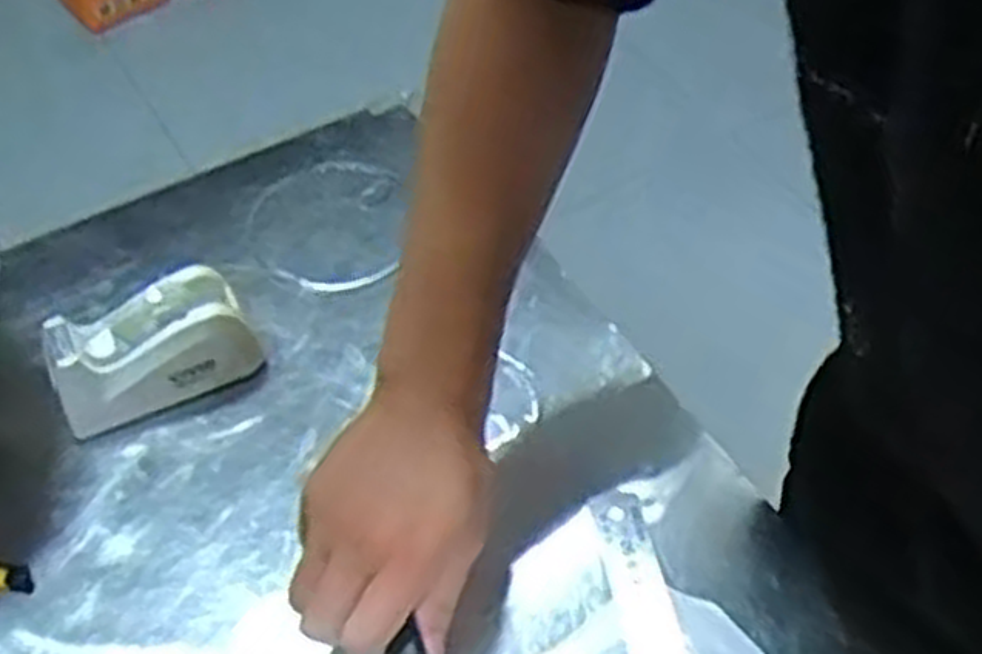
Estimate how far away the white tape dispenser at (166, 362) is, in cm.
67.8
